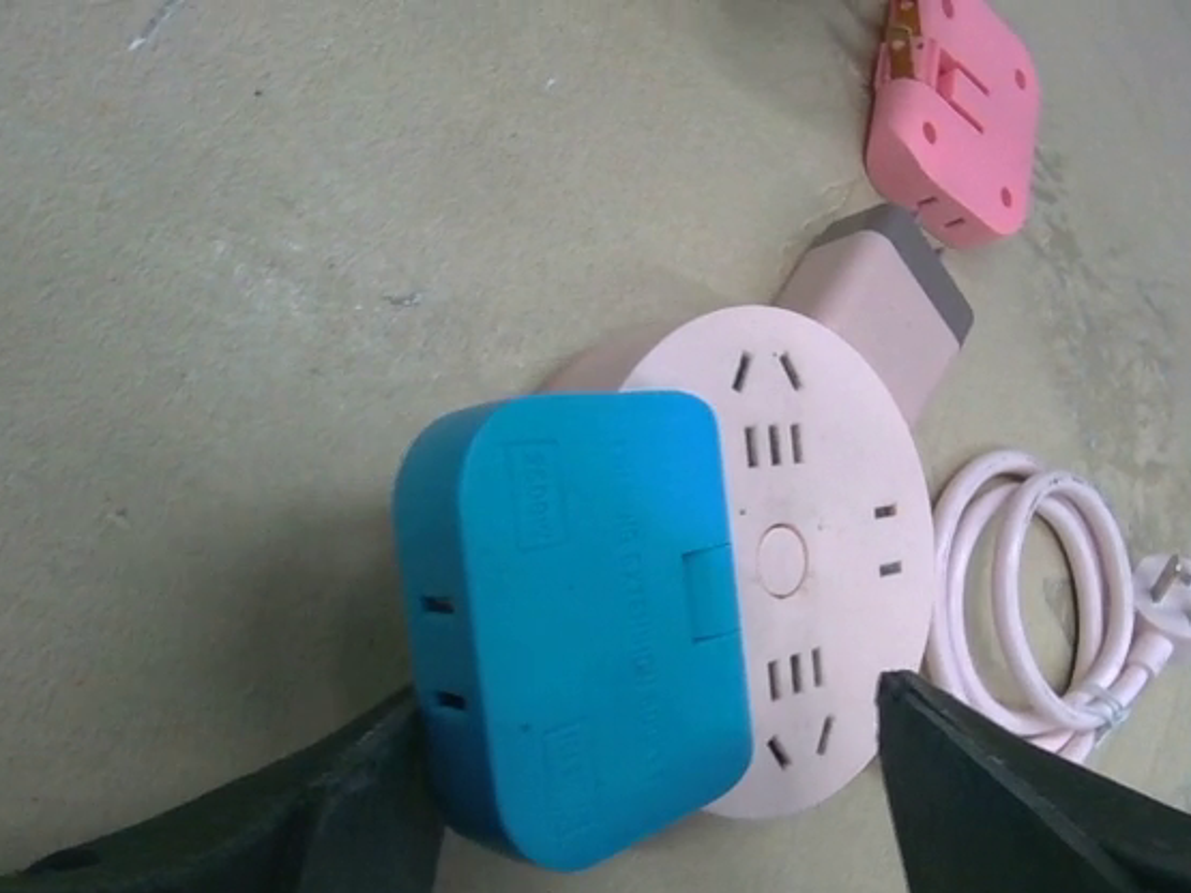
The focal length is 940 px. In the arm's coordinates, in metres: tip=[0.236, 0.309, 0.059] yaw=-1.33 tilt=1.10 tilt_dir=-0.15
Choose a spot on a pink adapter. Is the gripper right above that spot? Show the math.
Pink adapter: at (951, 129)
Where the gripper would land: (670, 693)
Offset right in the picture ~ 0.107 m
Offset up in the picture ~ 0.147 m
Picture right, in the arm's axes = (cos(yaw), sin(yaw)) = (cos(-1.33), sin(-1.33)) = (0.238, -0.971)
Picture up, in the arm's axes = (-sin(yaw), cos(yaw)) = (0.971, 0.238)
Move = offset right * picture right + offset up * picture up = 0.107 * (0.238, -0.971) + 0.147 * (0.971, 0.238) = (0.168, -0.069) m
Target = tip + move = (0.236, 0.309) + (0.168, -0.069) = (0.404, 0.240) m
Distance to move = sqrt(0.168**2 + (-0.069)**2) = 0.182 m
Lined up (within 0.02 m)? 0.182 >= 0.02, so no
